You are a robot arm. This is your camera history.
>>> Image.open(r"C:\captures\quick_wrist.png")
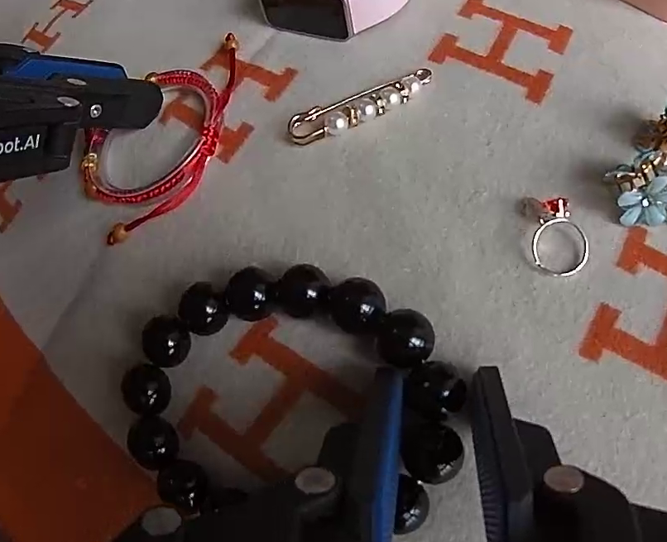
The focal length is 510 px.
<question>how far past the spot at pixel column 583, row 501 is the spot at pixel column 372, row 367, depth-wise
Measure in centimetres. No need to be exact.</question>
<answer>7 cm.</answer>
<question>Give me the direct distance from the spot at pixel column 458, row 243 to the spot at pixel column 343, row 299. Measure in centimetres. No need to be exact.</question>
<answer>4 cm.</answer>
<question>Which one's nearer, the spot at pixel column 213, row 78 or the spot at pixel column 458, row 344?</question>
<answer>The spot at pixel column 458, row 344.</answer>
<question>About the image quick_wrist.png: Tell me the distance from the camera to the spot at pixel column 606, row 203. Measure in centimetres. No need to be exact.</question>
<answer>14 cm.</answer>
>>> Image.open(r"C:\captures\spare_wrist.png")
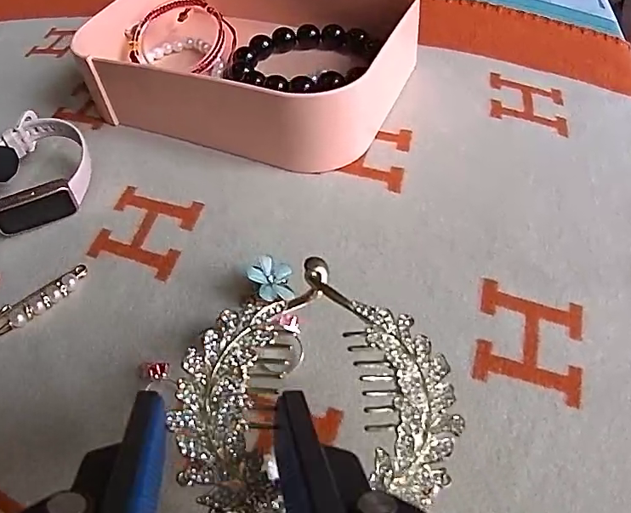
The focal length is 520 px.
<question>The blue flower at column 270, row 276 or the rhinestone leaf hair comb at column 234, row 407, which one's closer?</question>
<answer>The rhinestone leaf hair comb.</answer>
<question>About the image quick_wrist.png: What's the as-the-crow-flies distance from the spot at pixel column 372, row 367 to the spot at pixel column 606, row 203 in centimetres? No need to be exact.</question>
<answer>8 cm.</answer>
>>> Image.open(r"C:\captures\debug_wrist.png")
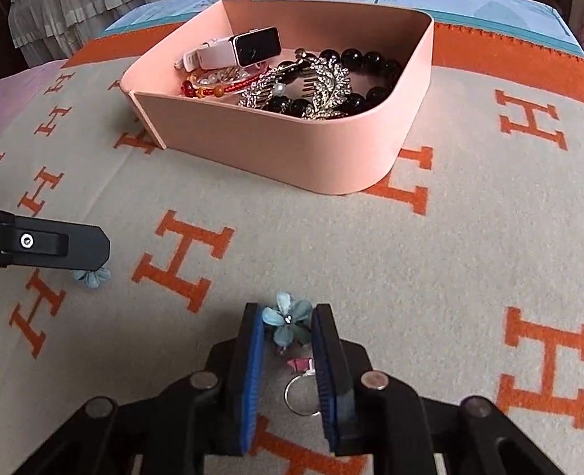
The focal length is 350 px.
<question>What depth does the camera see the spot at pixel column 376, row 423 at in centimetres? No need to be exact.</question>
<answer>7 cm.</answer>
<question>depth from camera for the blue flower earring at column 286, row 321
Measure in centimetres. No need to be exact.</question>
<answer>12 cm.</answer>
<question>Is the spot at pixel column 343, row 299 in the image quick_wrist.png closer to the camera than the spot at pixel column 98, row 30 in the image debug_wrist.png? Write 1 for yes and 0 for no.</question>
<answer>1</answer>
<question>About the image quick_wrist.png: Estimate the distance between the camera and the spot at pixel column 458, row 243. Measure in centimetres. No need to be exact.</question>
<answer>14 cm.</answer>
